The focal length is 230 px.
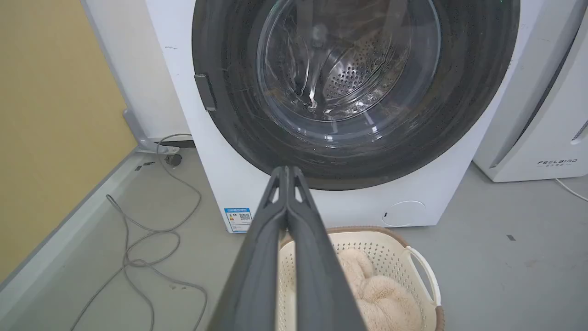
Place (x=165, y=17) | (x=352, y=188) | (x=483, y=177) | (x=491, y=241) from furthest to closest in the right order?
(x=483, y=177), (x=491, y=241), (x=352, y=188), (x=165, y=17)

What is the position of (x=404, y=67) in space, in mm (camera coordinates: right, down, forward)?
(217, -177, 418)

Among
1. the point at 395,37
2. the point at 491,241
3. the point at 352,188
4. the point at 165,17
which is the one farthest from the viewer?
the point at 491,241

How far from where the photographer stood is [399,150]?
17.25 inches

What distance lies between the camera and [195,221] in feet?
2.495

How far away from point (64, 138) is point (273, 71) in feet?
2.567

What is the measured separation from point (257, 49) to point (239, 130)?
14.4 centimetres

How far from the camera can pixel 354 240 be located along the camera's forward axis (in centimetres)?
52.3

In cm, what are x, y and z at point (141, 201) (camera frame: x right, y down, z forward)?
(-58.2, 16.1, 86.5)

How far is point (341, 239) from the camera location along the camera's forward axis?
1.710 ft

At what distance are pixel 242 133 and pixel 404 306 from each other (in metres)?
0.447

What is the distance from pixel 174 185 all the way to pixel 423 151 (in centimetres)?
89.8

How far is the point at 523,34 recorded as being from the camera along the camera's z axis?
0.330m

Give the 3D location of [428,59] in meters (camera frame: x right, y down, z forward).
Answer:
(0.239, -0.175, 0.379)

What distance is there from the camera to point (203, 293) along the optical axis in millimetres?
571

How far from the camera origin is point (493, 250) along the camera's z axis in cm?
58.9

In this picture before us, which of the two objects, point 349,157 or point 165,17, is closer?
point 165,17

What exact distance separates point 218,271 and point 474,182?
36.03 inches

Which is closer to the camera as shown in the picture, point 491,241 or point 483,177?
point 491,241

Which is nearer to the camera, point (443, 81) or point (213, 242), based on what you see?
point (443, 81)

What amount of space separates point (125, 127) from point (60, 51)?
349 mm

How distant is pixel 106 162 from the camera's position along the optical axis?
873 mm

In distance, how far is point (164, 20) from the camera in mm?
336
